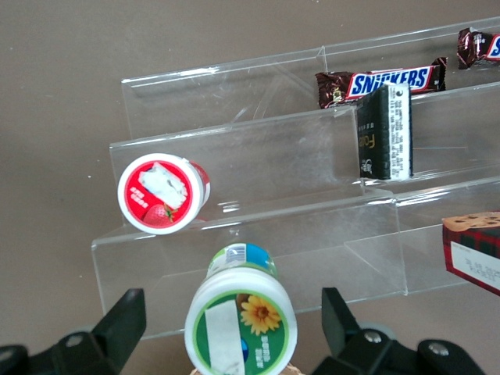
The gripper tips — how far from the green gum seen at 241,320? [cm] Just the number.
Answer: 1.8
